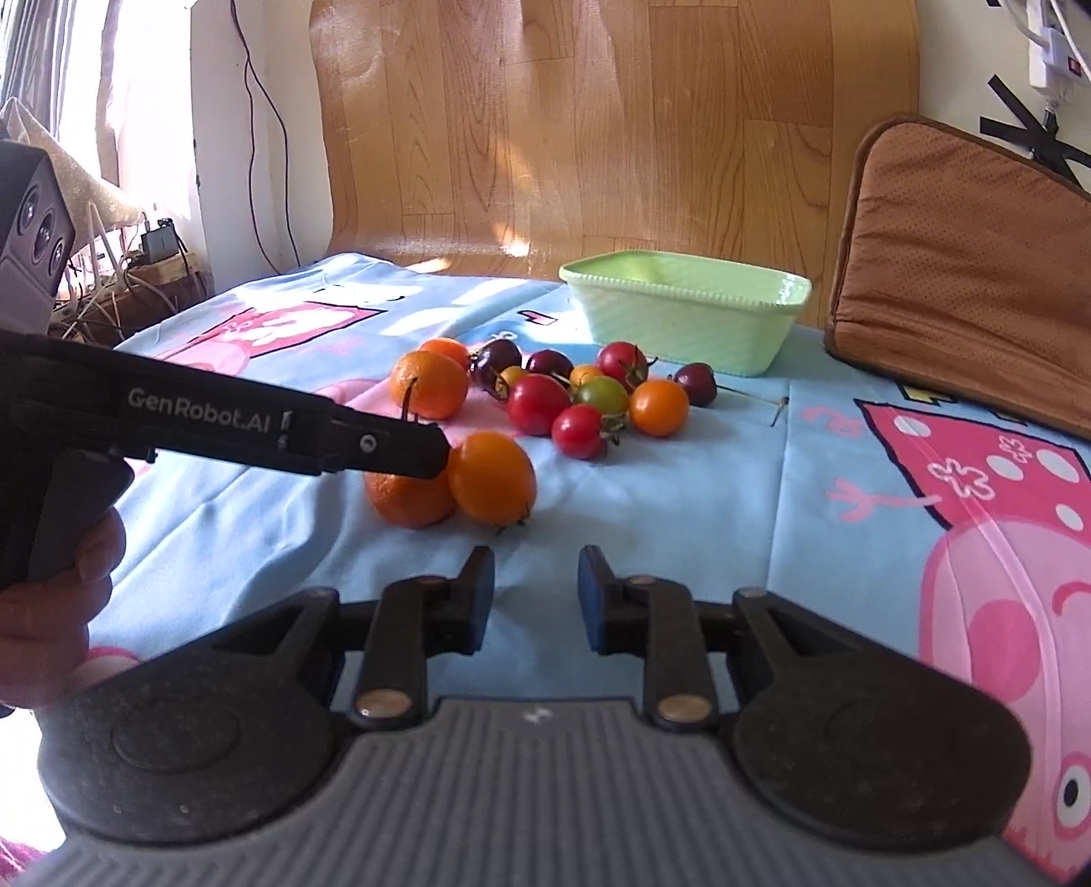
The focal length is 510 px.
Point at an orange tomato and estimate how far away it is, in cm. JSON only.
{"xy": [656, 404], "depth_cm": 23.8}
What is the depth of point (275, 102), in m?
0.632
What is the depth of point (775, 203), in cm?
43.0
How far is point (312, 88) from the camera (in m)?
0.593
